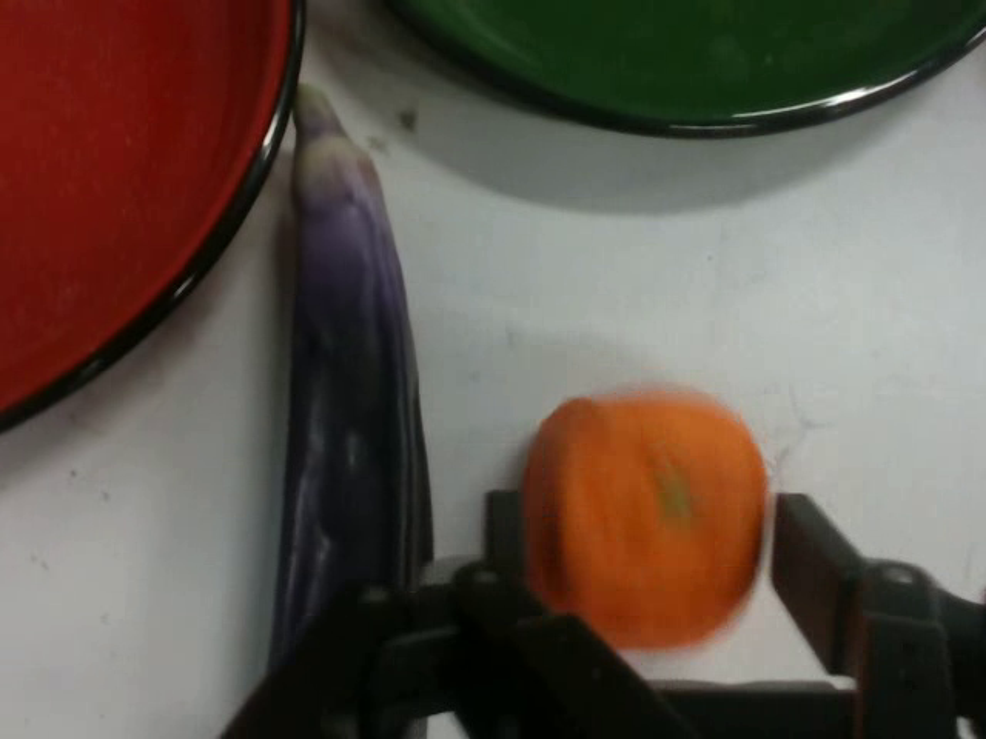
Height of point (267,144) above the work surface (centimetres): 3.6
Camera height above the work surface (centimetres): 25.3
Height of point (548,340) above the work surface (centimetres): 0.0
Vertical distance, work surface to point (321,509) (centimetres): 3.5
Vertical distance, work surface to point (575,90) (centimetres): 2.9
